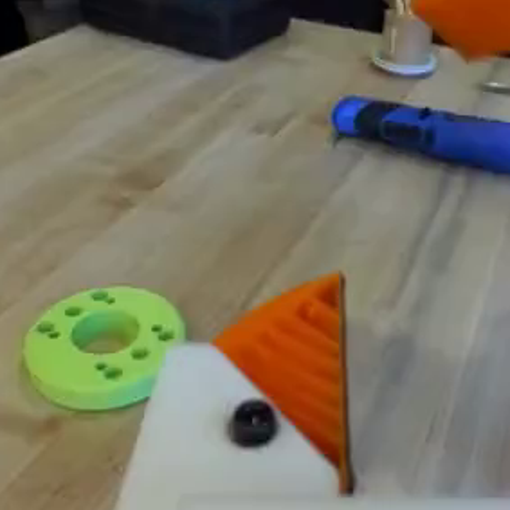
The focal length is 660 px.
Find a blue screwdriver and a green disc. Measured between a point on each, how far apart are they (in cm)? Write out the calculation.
Blue screwdriver: pixel (492, 145), depth ≈ 59.1 cm
Green disc: pixel (96, 343), depth ≈ 39.4 cm
Gap across the image ≈ 32.5 cm
Depth gap = 59.1 − 39.4 = 19.7 cm
Straight-line distance = √(gap across the image² + depth gap²) = √(32.5² + 19.7²) = 38.0 cm
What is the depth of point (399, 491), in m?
0.331
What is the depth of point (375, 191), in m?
0.572
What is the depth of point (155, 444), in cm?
11.1
